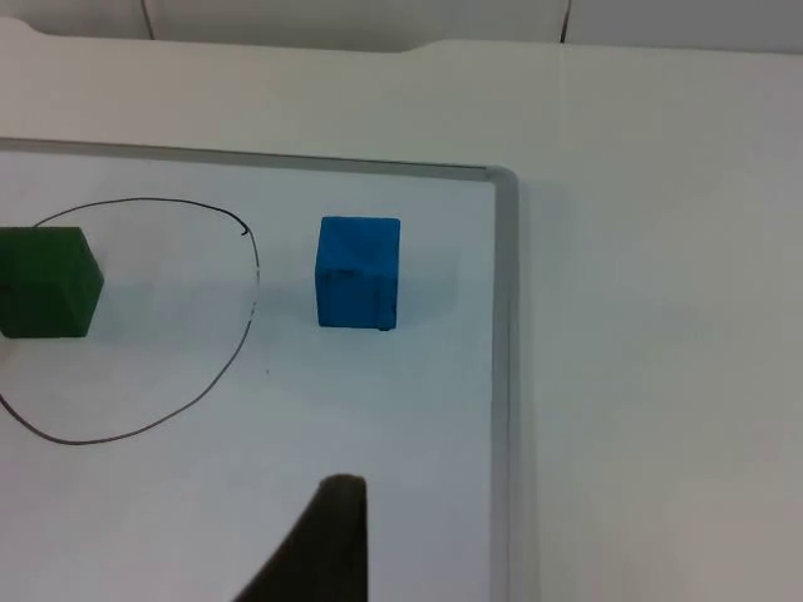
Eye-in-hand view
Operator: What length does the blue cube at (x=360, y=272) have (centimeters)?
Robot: 6.9 centimeters
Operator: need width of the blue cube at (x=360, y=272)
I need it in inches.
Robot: 1.9 inches
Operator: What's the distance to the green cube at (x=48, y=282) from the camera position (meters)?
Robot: 0.440 meters
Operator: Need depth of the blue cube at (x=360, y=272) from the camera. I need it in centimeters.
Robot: 44.8 centimeters
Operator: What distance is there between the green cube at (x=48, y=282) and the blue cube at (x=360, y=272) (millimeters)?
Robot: 178 millimeters
